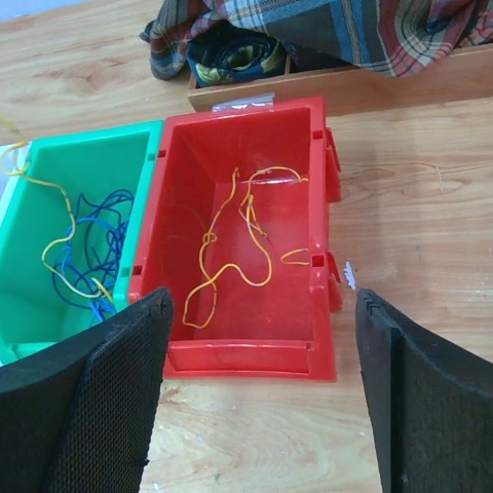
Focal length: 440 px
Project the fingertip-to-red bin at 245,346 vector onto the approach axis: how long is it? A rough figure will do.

2 in

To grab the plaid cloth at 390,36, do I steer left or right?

right

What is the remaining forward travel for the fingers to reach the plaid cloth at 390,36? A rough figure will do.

8 in

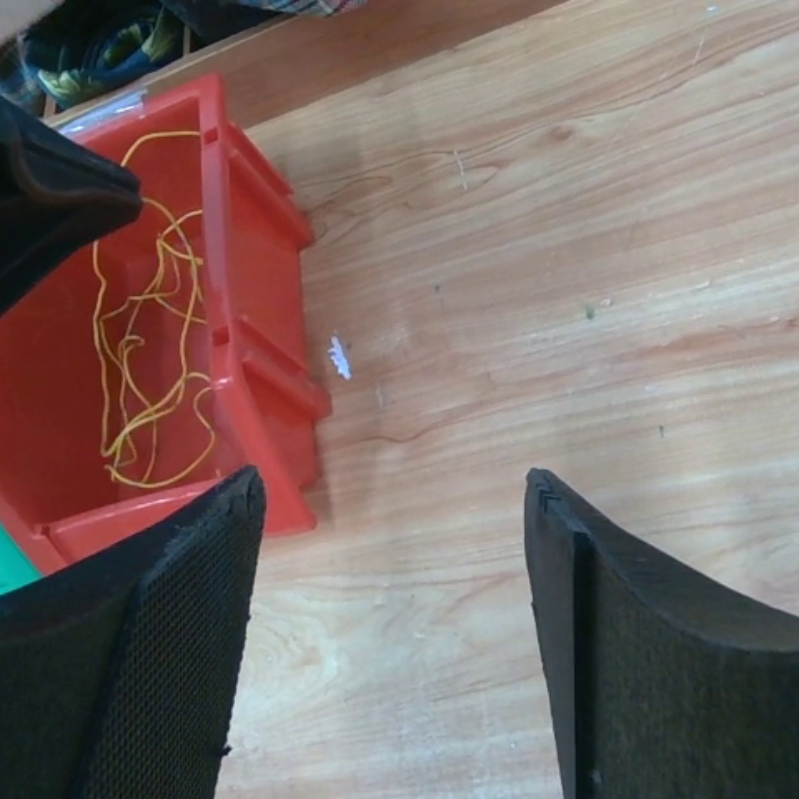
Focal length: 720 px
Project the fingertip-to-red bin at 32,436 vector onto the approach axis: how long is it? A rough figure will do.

4 in

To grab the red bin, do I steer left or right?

left

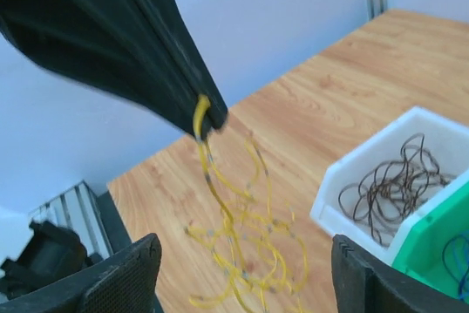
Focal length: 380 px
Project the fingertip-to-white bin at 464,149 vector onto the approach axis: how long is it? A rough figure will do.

9 in

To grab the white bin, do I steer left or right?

right

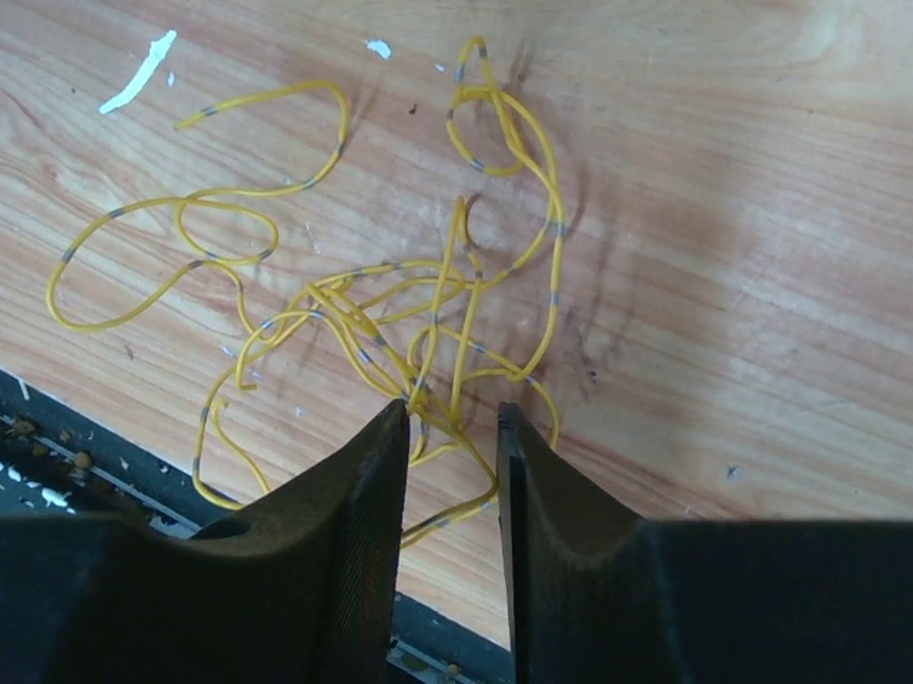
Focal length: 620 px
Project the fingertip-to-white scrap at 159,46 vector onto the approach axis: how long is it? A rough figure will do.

3 in

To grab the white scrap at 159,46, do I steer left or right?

left

